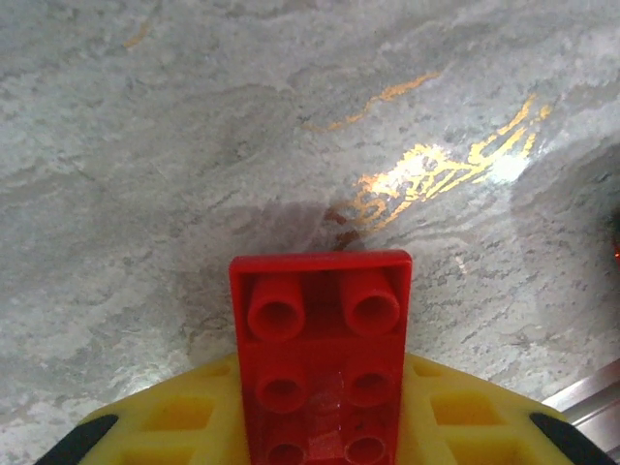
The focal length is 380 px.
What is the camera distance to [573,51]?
0.076 meters

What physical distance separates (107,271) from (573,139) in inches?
4.15

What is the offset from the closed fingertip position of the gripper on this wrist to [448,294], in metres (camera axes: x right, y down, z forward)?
(0.032, -0.020, 0.001)

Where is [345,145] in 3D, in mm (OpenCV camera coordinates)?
(6, -18, 77)

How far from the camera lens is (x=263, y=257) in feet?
0.225

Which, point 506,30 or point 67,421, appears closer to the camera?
point 506,30

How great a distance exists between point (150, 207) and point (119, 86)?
23 millimetres

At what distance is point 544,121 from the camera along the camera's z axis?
0.264 ft

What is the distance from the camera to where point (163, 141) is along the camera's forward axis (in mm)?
72

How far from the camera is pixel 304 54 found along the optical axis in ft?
0.229

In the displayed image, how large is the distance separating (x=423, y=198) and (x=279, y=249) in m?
0.034

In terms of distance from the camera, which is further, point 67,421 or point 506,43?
point 67,421

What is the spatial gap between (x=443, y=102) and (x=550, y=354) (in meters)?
0.079

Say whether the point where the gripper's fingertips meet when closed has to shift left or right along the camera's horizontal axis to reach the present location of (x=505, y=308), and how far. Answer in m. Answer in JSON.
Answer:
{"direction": "right", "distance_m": 0.048}

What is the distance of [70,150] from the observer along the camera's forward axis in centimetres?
7.1

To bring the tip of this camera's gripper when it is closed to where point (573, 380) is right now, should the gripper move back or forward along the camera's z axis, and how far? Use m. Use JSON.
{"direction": "forward", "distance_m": 0.019}

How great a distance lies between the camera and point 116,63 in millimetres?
66

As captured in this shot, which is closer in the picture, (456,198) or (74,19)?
(74,19)

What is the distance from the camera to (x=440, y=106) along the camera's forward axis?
77 millimetres

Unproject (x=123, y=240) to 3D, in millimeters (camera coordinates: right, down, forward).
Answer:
(-40, 2, 78)

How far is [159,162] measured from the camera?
74 millimetres

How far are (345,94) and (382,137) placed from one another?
0.037 ft

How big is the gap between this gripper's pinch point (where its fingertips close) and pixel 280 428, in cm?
2.0

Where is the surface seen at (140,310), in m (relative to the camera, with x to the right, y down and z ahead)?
(-0.039, 0.017, 0.085)

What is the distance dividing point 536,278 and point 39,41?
0.382ft
